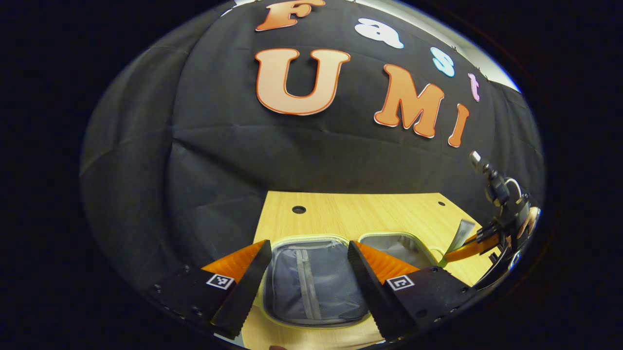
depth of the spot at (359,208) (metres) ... 0.688
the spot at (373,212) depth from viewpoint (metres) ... 0.661
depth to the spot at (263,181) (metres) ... 0.666
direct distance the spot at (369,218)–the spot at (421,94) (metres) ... 0.663
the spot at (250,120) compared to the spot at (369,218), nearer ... spot at (250,120)
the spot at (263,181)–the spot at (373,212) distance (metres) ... 0.524
